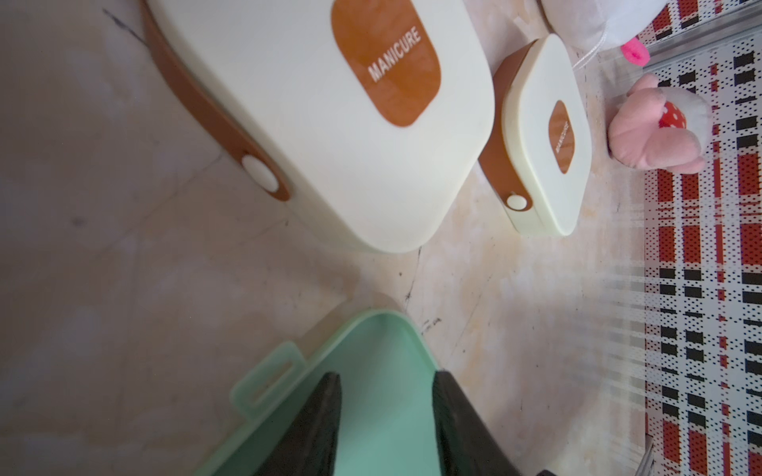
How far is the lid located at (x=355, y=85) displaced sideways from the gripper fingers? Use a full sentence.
The side offset from the fingertips to the lid located at (x=355, y=85) works out to 8 mm to the left.

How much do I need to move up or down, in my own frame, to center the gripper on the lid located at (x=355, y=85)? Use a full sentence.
In gripper coordinates, the vertical delta from the gripper's pointing axis to the lid located at (x=355, y=85) is 89 mm up.

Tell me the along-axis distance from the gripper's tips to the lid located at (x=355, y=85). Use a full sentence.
Counting only the direction the gripper points, the lid located at (x=355, y=85) is ahead of the jaw tips by 25 mm.

